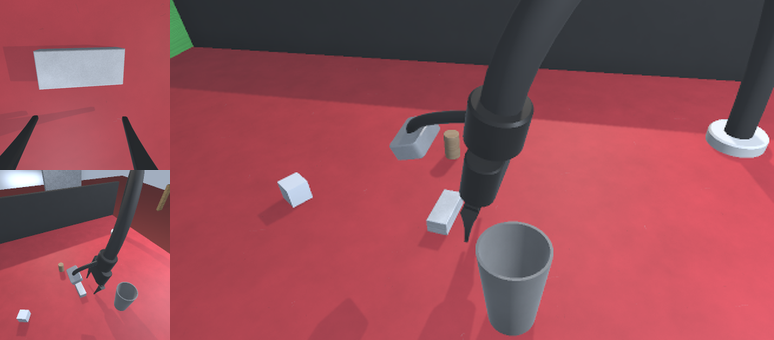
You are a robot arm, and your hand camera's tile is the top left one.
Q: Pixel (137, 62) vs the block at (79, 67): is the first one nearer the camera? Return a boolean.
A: False
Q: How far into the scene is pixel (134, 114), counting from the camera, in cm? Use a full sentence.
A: The depth of pixel (134, 114) is 14.5cm.
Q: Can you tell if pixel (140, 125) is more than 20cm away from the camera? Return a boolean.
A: False
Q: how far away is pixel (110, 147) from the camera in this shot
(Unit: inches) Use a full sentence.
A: The range from the camera to pixel (110, 147) is 6.2in.
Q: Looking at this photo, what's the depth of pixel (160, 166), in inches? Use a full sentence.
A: The camera is separated from pixel (160, 166) by 6.9in.
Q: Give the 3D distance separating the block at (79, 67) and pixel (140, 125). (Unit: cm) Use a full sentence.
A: The direct distance between the block at (79, 67) and pixel (140, 125) works out to 10.2cm.
